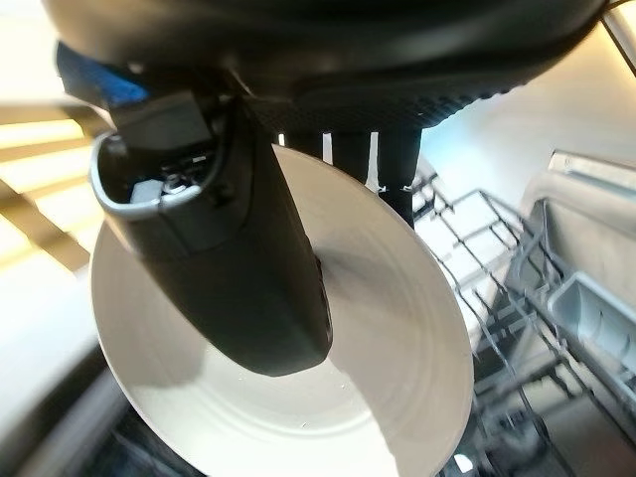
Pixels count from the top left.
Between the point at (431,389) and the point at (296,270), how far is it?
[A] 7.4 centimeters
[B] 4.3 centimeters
A
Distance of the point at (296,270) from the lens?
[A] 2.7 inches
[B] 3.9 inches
A
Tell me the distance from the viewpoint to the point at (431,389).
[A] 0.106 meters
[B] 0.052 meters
A
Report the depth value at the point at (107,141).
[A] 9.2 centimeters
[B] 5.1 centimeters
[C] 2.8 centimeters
B
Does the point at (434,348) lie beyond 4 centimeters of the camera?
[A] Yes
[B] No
A
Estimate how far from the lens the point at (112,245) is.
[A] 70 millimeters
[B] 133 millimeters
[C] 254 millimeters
B
